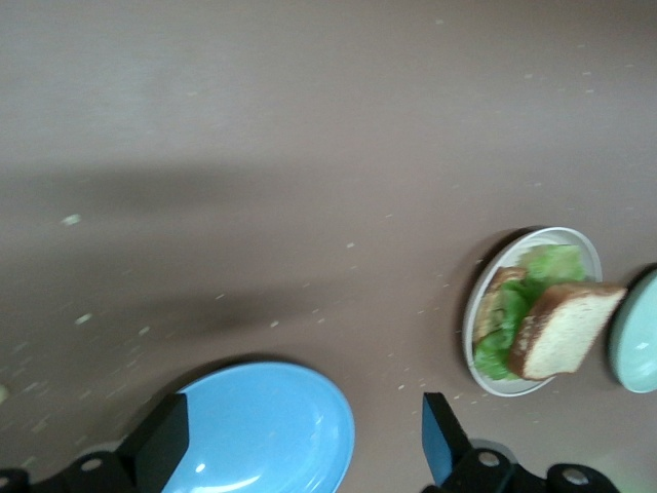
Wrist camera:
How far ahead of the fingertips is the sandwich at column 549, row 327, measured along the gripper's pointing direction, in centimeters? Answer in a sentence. The along-axis distance from the fingertips to the sandwich at column 549, row 327 works out to 19.3 centimeters.
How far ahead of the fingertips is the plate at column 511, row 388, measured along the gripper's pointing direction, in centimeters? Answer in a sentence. The along-axis distance from the fingertips to the plate at column 511, row 388 works out to 28.2 centimeters.
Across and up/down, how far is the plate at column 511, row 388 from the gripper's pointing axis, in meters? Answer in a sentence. In gripper coordinates, pointing the fingers straight at the plate at column 511, row 388 calls for a shift of 0.217 meters right and 0.122 meters down.
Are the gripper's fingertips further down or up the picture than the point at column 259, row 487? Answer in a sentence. The gripper's fingertips are further up in the picture.
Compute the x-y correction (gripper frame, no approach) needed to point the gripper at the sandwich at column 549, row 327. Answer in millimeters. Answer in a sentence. The in-plane displacement from the gripper axis to the sandwich at column 549, row 327 amounts to 208 millimeters right and 24 millimeters down.
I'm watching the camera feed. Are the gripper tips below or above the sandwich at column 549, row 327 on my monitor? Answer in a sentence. The gripper tips appear below the sandwich at column 549, row 327 in the shot.
